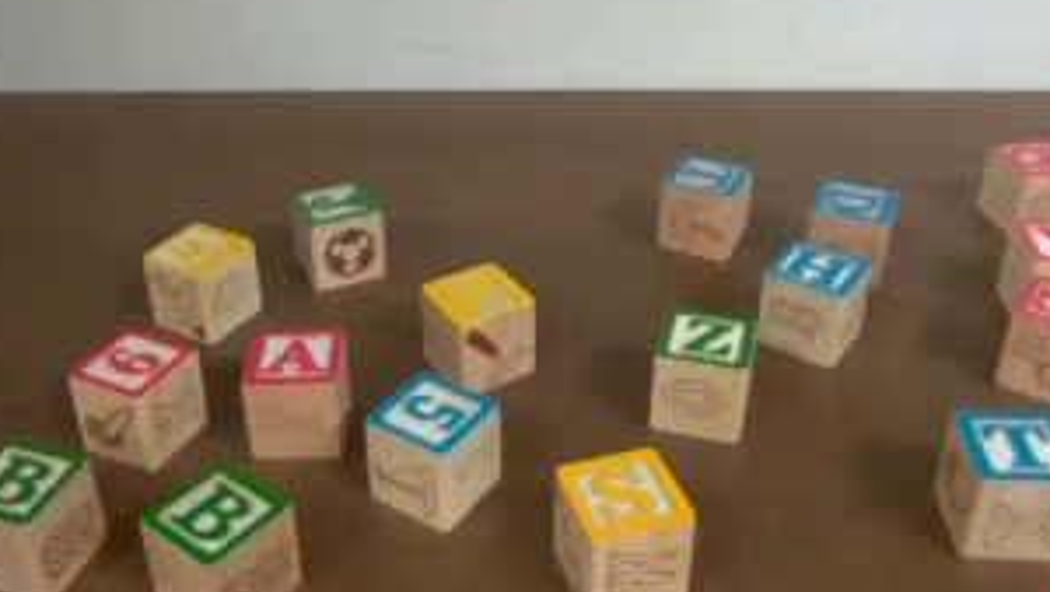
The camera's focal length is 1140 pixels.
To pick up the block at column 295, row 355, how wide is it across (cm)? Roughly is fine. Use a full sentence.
The block at column 295, row 355 is roughly 3 cm across.
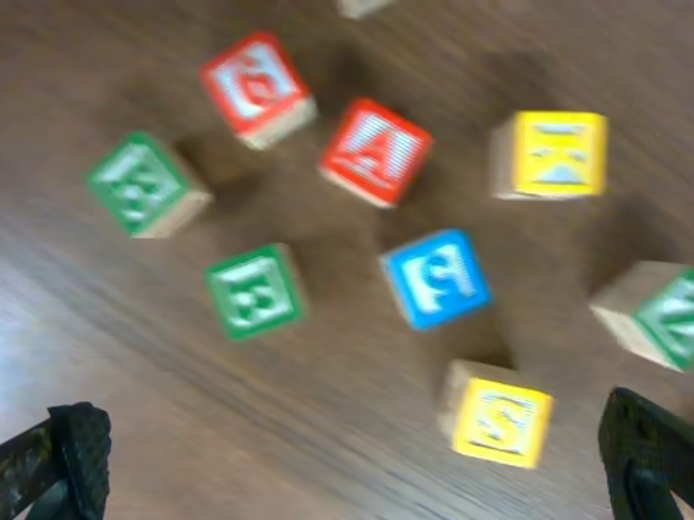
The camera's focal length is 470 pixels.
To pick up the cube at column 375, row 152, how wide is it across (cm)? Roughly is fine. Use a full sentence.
The cube at column 375, row 152 is roughly 3 cm across.
